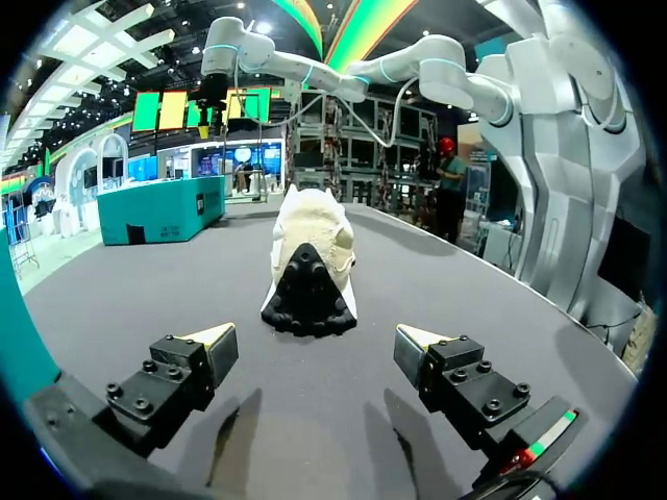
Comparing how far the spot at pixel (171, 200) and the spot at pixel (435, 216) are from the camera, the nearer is the spot at pixel (171, 200).
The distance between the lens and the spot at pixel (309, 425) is 0.10 m.
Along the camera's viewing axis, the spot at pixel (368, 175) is 2.49 m out.
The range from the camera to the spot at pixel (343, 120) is 2.18 m.
